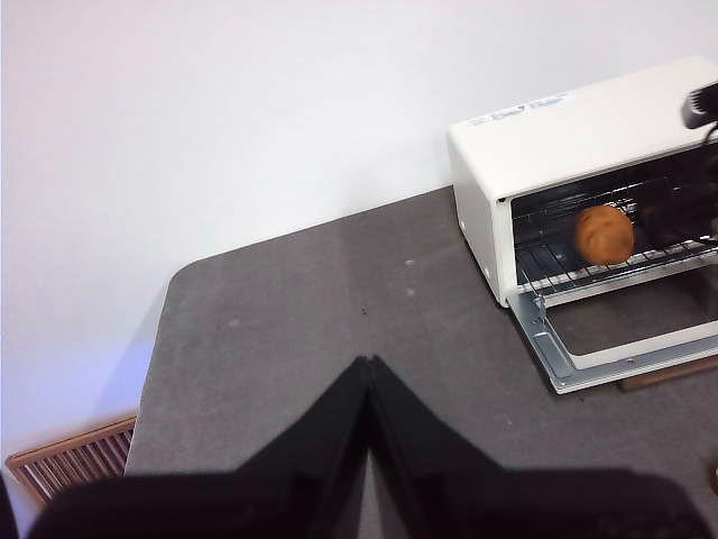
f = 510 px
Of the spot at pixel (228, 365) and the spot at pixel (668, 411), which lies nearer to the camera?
spot at pixel (668, 411)
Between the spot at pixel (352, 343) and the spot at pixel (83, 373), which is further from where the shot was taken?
spot at pixel (83, 373)
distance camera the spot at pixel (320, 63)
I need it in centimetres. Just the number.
81.8
